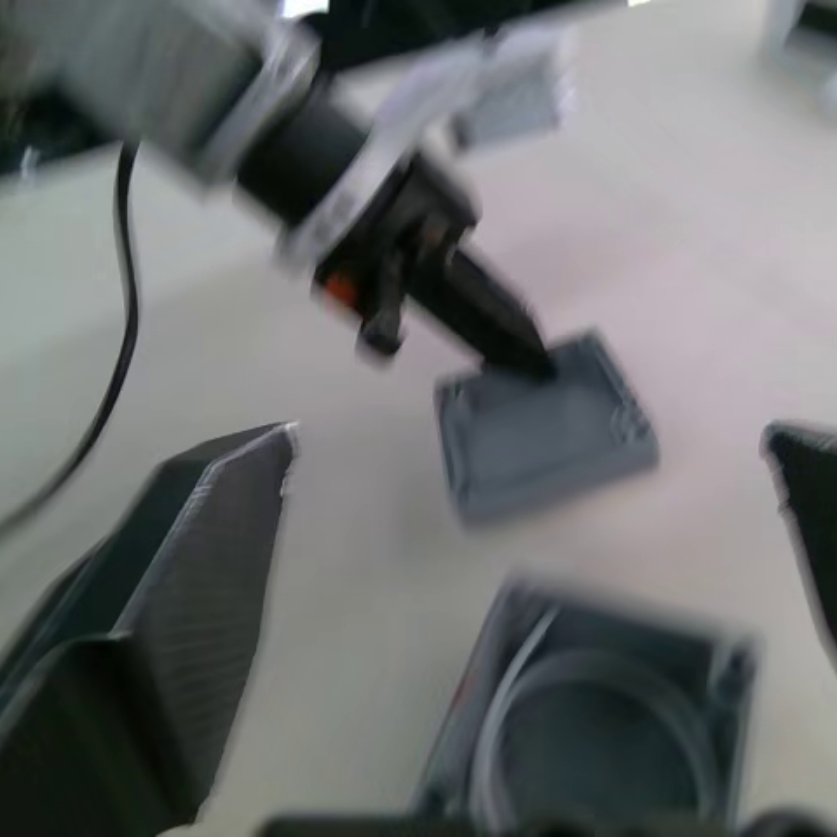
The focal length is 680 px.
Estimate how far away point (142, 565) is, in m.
0.063
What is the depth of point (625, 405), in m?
0.260
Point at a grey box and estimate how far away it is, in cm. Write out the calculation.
Position in the image: (527, 443)
Edge pixels: (445, 460), (633, 397)
Size in the image = √((633 - 445)² + (460 - 397)²) = 198 px
Physical size ≈ 7.6 cm
Depth = focal length · physical size / size in the image = 680 · 7.6 / 198 = 26.1 cm
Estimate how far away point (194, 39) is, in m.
0.181
